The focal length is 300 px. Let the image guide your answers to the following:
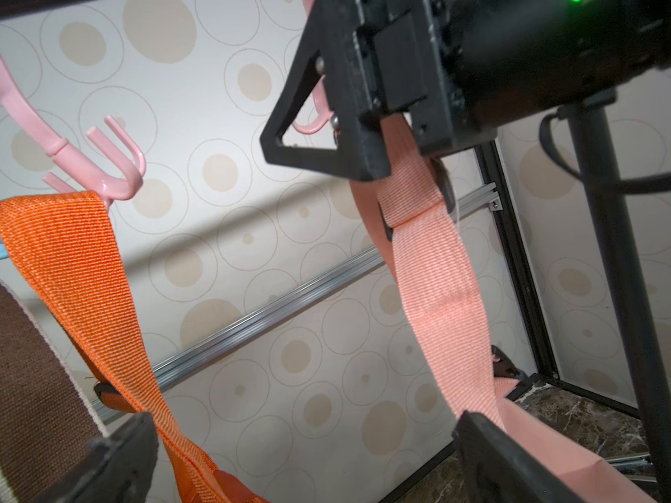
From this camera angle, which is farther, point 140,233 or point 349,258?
point 349,258

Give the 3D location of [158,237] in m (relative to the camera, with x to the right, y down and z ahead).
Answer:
(-0.279, -0.021, 0.455)

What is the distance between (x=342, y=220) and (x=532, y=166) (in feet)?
1.31

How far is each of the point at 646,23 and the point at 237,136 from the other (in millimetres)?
493

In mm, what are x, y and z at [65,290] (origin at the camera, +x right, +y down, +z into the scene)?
(-120, 16, 124)

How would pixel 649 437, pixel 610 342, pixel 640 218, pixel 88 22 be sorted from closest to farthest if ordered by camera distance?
pixel 649 437 → pixel 88 22 → pixel 640 218 → pixel 610 342

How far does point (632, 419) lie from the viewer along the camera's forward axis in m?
0.59

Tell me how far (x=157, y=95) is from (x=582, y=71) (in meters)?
0.52

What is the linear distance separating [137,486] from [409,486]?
683mm

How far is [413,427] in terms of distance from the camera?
0.67 m

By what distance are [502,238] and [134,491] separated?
79.4 cm

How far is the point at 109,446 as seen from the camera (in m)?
0.07

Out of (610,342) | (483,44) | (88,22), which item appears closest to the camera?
(483,44)

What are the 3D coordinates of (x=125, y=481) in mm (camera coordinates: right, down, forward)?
(-54, 56, 73)

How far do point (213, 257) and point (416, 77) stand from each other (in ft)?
1.47

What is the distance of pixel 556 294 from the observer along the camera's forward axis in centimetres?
71.3

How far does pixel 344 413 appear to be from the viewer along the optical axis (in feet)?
1.97

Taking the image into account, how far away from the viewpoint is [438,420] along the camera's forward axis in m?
0.69

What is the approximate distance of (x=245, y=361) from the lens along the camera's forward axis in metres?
0.52

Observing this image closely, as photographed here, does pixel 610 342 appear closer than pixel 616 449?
No

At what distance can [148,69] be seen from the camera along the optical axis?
0.45 m

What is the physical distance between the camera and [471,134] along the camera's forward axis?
134 mm

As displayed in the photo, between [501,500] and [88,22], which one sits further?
[88,22]
